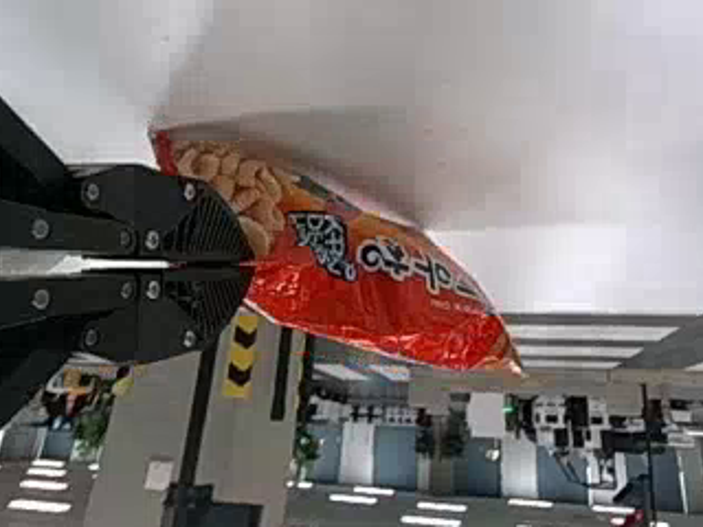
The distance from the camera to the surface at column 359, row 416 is 47.5 feet.
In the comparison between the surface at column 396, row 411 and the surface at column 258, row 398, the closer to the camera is the surface at column 258, row 398.
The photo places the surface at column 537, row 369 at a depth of 20.8 feet.
